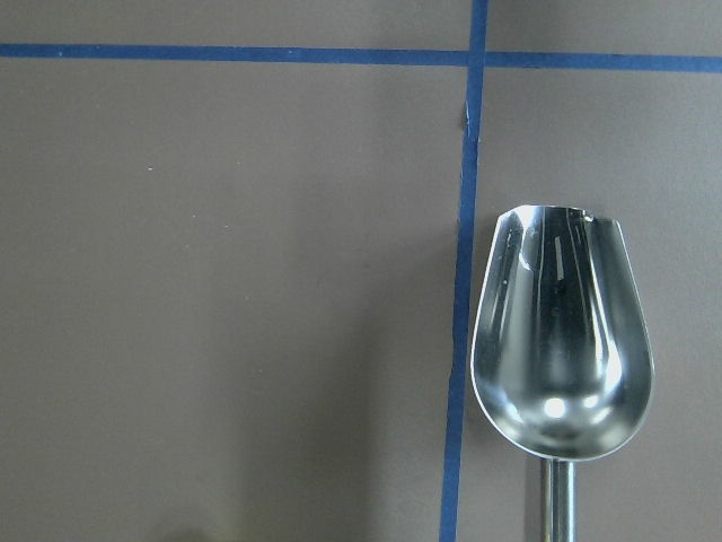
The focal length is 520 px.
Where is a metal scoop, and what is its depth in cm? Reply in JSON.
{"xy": [561, 338], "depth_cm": 30.9}
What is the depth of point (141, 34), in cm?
35.9
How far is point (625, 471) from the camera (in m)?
0.321
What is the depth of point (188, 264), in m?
0.349
